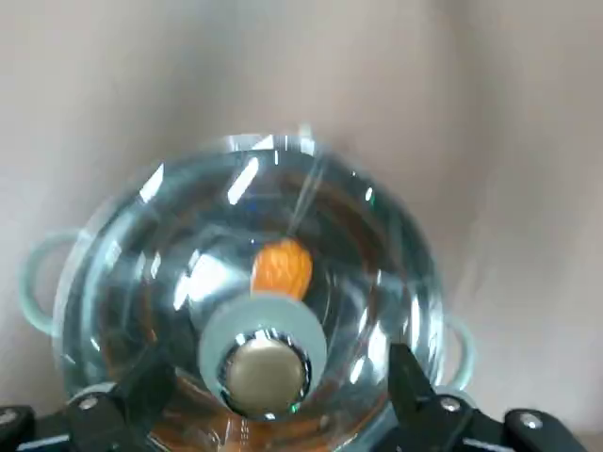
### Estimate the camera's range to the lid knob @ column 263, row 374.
~17.0 centimeters

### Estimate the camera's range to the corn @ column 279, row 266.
~27.5 centimeters

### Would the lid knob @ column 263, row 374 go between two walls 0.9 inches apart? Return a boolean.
False

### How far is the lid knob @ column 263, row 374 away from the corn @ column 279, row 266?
~11.2 centimeters

